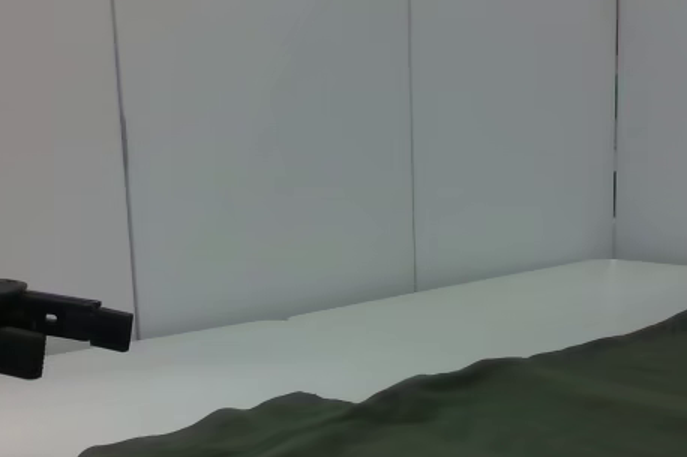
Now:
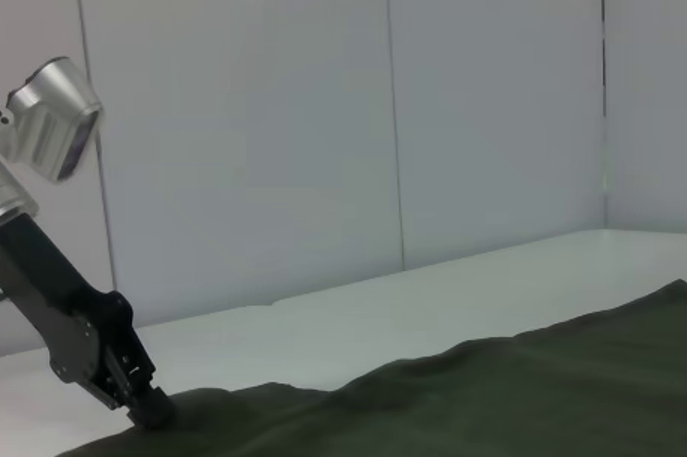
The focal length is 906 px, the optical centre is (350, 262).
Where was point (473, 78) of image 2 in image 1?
[489, 106]
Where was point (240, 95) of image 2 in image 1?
[263, 113]
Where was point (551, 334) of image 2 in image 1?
[565, 357]
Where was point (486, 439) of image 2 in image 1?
[508, 453]
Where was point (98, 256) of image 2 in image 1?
[119, 266]
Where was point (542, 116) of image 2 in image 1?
[554, 145]
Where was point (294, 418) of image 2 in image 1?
[319, 427]
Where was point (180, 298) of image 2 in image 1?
[197, 310]
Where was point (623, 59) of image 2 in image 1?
[635, 92]
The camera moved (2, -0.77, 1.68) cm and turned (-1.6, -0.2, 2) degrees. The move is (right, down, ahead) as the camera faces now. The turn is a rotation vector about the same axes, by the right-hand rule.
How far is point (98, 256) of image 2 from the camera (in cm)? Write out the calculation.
Match in image 1: (119, 266)
Lens distortion: small
With the camera's turn undone = (119, 266) rotated by (1.6, 0.2, -2) degrees = (122, 249)
Shift in x = 122 - 98 = 24 px
Pixels from centre = 122 - 350 = -228 px
Depth = (focal length × move right - pixels from centre × move ahead) / shift = (906 × 2 - (-228) × 1.68) / 24 = (1812 - (-383.04)) / 24 = 2195.04 / 24 = 91.5 cm
